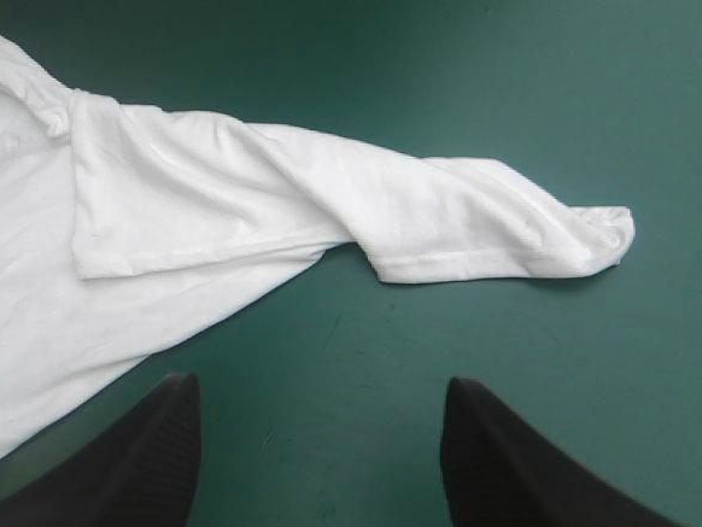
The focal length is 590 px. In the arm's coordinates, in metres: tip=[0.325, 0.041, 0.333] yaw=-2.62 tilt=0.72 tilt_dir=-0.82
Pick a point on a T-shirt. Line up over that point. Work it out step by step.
T-shirt: at (209, 199)
Going straight down, the gripper lands at: (393, 455)
Offset right in the image: about -0.125 m
Offset up in the image: about 0.169 m
Image right, in the arm's axes = (cos(yaw), sin(yaw)) = (cos(-2.62), sin(-2.62)) = (-0.867, -0.498)
Image up, in the arm's axes = (-sin(yaw), cos(yaw)) = (0.498, -0.867)
Move = offset right * image right + offset up * image up = -0.125 * (-0.867, -0.498) + 0.169 * (0.498, -0.867) = (0.193, -0.084) m
Target = tip + move = (0.325, 0.041) + (0.193, -0.084) = (0.518, -0.043) m
Length of the move = sqrt(0.193^2 + (-0.084)^2) = 0.210 m
Lined up already (within 0.02 m)? 0.210 >= 0.02, so no
